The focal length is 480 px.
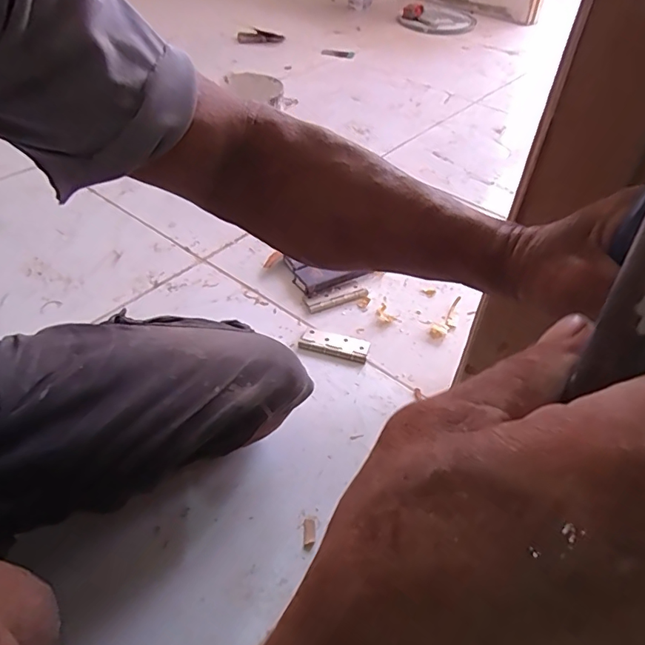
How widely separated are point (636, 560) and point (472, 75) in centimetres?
190.6

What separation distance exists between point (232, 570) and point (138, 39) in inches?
18.57

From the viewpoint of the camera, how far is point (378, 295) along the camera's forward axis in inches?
32.03

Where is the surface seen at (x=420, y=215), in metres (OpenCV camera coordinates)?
(0.061, -0.065, 0.298)

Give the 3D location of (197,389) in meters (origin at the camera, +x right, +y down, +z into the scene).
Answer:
(-0.122, 0.066, 0.479)

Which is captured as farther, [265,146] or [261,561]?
[261,561]

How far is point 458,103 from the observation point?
149.9cm

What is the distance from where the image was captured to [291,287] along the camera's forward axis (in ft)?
2.72

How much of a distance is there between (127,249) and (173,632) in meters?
0.65

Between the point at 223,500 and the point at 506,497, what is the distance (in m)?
0.52

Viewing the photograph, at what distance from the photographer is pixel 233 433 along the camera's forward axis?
49.8cm

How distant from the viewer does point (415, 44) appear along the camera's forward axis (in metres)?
1.96

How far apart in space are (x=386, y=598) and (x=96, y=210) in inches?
40.76

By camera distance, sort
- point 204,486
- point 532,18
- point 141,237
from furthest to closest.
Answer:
1. point 532,18
2. point 141,237
3. point 204,486

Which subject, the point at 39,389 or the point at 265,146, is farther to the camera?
the point at 39,389

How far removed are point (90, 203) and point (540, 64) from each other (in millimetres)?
1556

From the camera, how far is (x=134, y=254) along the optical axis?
0.89m

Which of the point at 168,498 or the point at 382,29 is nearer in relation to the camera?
the point at 168,498

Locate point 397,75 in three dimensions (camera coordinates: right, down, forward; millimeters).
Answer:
(259, -843, 1699)

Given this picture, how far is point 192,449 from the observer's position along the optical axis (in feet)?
1.57

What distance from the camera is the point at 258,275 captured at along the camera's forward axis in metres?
0.85

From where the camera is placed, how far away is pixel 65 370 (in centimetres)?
44.3

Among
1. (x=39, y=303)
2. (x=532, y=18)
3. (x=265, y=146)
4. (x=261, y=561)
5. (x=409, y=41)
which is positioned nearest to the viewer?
(x=265, y=146)
